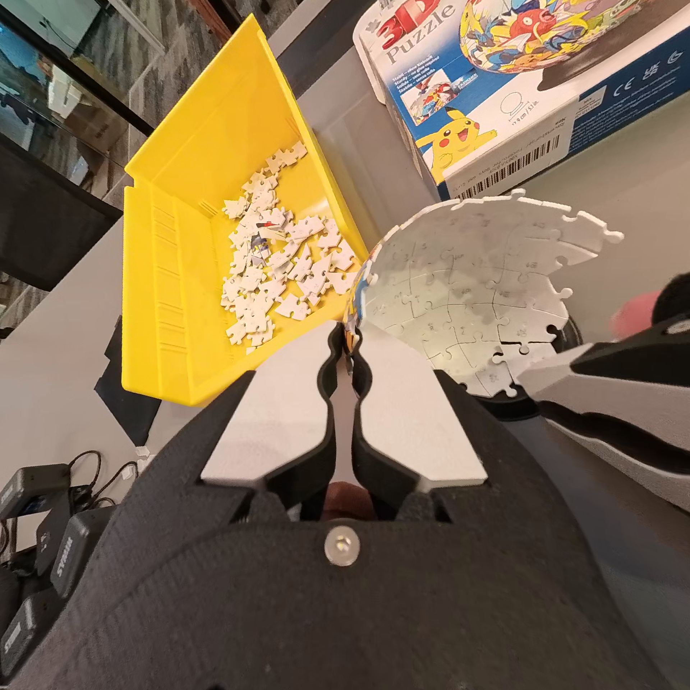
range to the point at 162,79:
268 cm
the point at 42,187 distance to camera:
77 cm
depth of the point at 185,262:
33 cm
